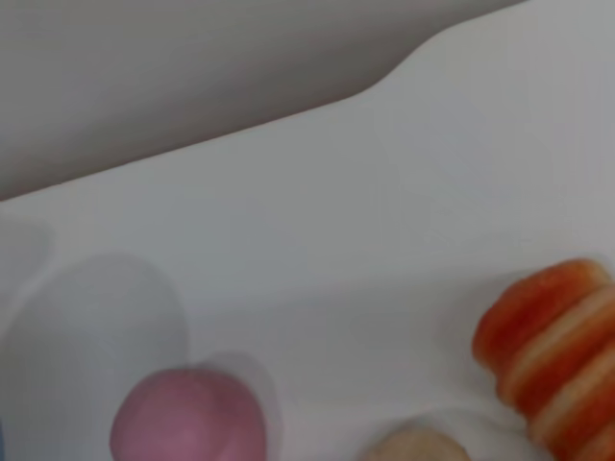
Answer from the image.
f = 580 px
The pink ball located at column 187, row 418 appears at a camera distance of 8.9 inches.
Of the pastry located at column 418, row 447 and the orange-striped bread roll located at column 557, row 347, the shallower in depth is the orange-striped bread roll.
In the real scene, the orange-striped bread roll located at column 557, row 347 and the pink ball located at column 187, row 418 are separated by 5.4 inches, point to point.
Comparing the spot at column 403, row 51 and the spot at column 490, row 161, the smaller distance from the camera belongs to the spot at column 490, row 161.
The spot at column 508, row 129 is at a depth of 10.5 inches.
